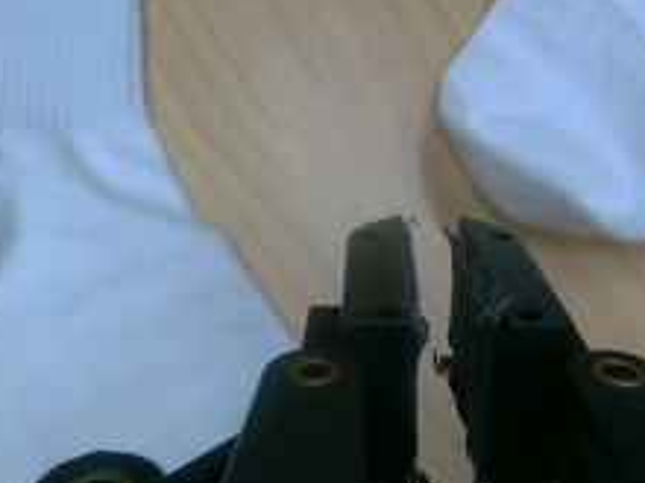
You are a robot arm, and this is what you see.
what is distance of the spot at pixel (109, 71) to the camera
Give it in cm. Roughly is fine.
19 centimetres.
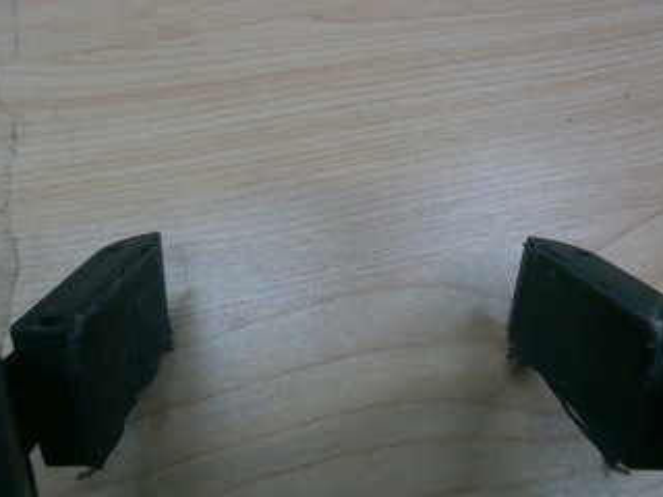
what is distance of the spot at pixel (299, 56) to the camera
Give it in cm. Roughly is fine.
17 centimetres.
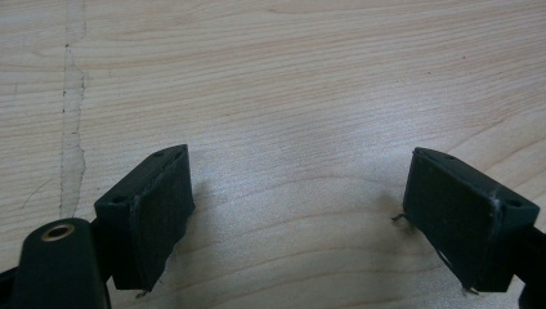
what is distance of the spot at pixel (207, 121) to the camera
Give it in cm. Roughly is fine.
14 centimetres.
